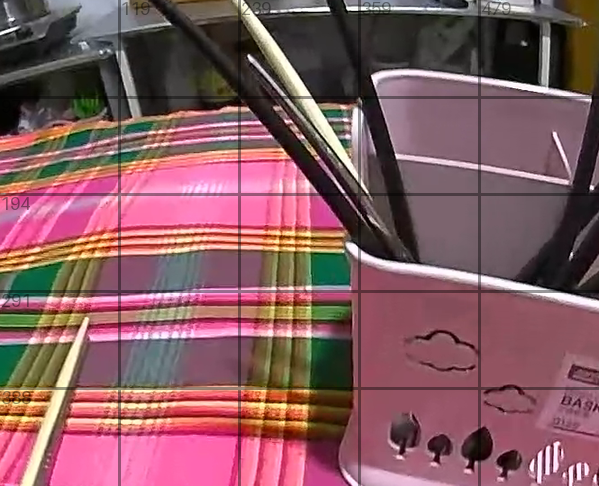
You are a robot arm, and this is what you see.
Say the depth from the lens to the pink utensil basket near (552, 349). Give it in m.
0.150 m.
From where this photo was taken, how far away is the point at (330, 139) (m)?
0.168 m.
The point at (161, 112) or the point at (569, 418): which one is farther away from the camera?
The point at (161, 112).
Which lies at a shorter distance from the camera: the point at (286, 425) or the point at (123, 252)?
The point at (286, 425).
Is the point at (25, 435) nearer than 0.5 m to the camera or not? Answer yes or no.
Yes.
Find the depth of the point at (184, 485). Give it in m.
0.210 m.
